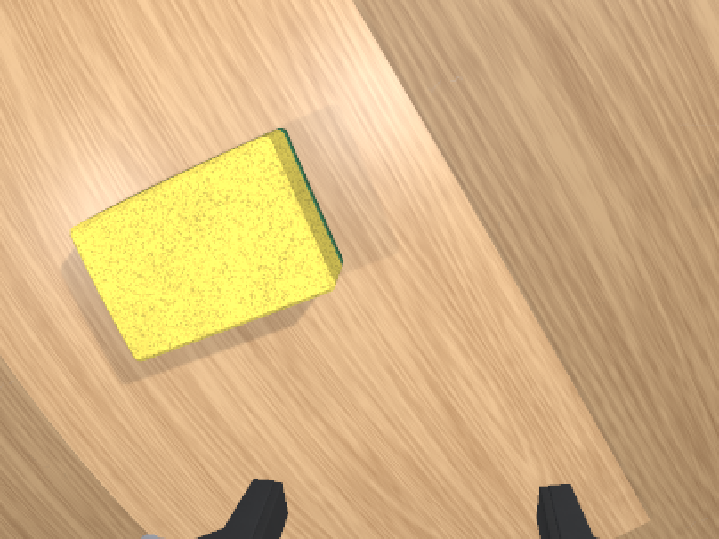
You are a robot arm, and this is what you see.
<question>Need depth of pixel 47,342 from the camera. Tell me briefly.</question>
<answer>32.2 centimeters.</answer>
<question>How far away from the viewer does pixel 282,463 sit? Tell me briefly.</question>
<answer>Somewhere near 33.2 centimeters.</answer>
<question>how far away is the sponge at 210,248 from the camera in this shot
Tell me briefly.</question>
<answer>The depth is 25.6 centimeters.</answer>
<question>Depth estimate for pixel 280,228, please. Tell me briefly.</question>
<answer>25.0 centimeters from the camera.</answer>
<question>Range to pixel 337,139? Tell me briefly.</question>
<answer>It's about 26.9 centimeters away.</answer>
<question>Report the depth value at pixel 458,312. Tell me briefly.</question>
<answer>About 29.1 centimeters.</answer>
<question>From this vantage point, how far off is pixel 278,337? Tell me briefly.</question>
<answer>30.5 centimeters or so.</answer>
